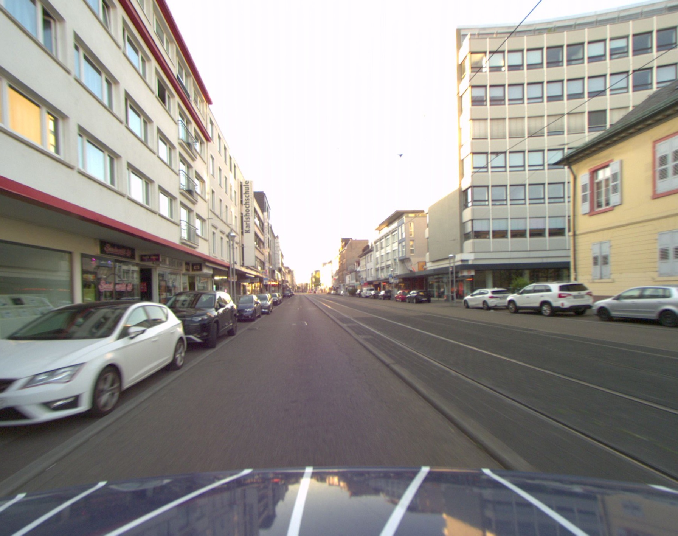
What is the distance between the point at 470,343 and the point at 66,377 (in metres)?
9.09

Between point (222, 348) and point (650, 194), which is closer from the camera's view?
point (222, 348)

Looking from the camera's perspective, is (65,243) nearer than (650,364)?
No

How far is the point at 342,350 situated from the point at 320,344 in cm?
127

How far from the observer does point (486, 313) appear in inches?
855

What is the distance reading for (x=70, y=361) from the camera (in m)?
3.87

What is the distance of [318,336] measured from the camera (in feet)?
39.3

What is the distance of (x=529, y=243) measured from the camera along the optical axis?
115ft

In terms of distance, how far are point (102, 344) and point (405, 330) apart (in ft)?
34.1

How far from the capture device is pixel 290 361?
802 centimetres

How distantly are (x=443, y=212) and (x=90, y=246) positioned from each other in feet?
121

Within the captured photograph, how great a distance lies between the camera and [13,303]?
8.17m

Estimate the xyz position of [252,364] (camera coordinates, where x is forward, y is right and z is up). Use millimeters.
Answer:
(7826, -2076, -2276)

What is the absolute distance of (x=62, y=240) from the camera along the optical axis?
9150mm

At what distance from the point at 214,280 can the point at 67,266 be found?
16562mm

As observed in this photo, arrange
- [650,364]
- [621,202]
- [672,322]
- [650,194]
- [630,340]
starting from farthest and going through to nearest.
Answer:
[621,202], [650,194], [672,322], [630,340], [650,364]

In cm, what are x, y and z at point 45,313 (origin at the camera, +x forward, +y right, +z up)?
(903, -841, -127)

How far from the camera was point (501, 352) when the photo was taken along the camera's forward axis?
8.28 metres

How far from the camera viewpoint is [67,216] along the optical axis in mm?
7110

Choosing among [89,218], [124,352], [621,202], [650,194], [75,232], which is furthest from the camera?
[621,202]

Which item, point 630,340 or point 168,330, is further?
point 630,340

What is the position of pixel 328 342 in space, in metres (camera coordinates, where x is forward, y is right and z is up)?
(10.65, -0.40, -2.35)

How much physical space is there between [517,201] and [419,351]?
112 feet
